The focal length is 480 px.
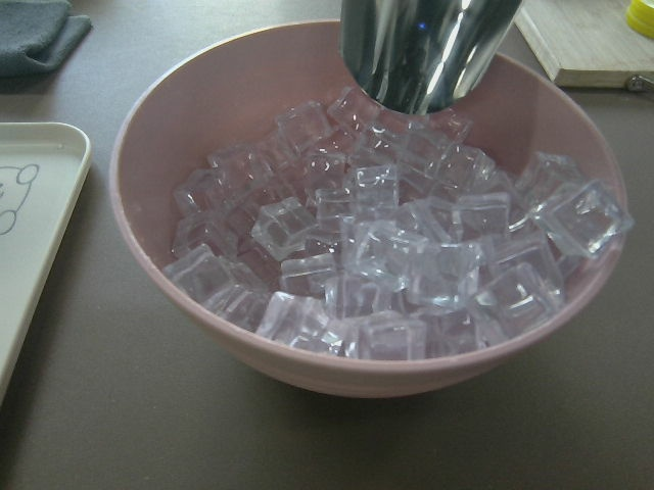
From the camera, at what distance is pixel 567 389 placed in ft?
0.755

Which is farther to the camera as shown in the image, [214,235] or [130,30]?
[130,30]

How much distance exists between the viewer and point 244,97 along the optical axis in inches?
9.76

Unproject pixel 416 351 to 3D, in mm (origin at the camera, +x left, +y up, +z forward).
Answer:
(-29, -34, 155)

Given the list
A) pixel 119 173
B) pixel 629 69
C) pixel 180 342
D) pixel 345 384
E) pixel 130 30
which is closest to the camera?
pixel 345 384

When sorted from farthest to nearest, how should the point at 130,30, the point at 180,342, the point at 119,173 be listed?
the point at 130,30, the point at 180,342, the point at 119,173

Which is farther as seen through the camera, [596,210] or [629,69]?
[629,69]

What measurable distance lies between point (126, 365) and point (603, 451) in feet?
0.737

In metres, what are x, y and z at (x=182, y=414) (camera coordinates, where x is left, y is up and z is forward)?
(0.066, -0.076, 0.216)

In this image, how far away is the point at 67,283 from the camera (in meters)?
0.258

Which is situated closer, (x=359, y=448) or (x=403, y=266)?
(x=403, y=266)

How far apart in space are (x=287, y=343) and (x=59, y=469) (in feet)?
0.413

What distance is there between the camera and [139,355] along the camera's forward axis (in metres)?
0.233

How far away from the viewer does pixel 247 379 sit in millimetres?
228

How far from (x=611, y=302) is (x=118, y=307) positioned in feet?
0.877

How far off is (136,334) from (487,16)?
222 mm

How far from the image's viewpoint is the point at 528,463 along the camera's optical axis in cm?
20.8

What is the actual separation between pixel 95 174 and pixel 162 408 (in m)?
0.172

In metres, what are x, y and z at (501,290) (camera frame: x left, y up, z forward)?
(-0.060, -0.015, 0.165)

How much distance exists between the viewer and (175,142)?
22.0 centimetres

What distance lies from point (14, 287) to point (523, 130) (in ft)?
0.904

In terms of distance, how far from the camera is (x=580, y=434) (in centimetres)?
21.7

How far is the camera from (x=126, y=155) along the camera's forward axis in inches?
7.29
